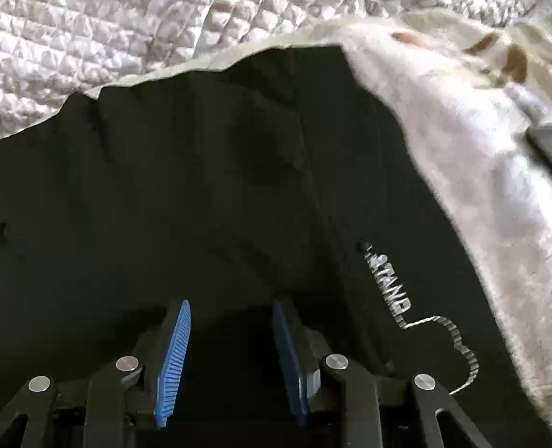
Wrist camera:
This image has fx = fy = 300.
Operator: How far is the pale quilted blanket located at 96,13 from me, looking through this camera?
Robot: 11.3 in from the camera.
Operator: Depth to the black pants located at 182,177, please.
Robot: Estimated at 6.8 in.
Operator: dist the pale quilted blanket located at 96,13 to point 232,24?
Robot: Close to 7.9 in.
Operator: I'd like to know which is nearer the camera: point 203,272 or point 18,76.
Robot: It's point 203,272.
Operator: Depth to point 164,8, please.
Robot: 11.8 in, roughly.
Operator: How far does point 187,12 lie from the point of view of this shot?
Robot: 12.1 in, roughly.
